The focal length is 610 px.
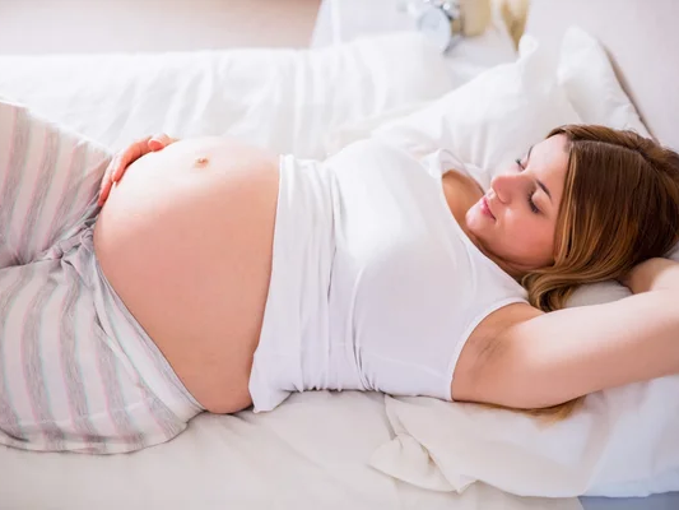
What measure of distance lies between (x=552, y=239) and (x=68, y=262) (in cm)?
81

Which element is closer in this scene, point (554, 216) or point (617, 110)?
point (554, 216)

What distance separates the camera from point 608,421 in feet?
3.04

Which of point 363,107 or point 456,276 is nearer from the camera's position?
point 456,276

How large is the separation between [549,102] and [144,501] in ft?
3.44

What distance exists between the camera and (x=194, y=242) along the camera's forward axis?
37.9 inches

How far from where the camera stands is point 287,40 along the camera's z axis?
2483mm

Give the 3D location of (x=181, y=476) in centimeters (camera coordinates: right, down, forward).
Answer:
(-24, 33, 91)

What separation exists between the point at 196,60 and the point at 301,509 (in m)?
1.10

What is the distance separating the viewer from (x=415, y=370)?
954 mm

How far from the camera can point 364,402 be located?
1025 mm

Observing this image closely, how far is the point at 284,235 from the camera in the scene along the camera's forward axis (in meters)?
0.99

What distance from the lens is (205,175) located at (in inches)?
40.6

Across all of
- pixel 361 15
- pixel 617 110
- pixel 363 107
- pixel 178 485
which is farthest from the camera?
pixel 361 15

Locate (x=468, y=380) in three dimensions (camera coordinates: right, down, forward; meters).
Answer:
(0.20, 0.19, 0.95)

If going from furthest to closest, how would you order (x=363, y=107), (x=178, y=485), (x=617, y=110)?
(x=363, y=107), (x=617, y=110), (x=178, y=485)

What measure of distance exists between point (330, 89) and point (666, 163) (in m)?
0.76

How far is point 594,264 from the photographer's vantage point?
105 cm

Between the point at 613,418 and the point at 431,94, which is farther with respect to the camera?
the point at 431,94

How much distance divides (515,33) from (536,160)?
1.07 meters

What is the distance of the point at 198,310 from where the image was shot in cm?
94

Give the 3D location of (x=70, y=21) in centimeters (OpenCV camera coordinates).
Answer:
(-108, -94, 243)

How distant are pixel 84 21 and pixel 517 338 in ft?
7.44
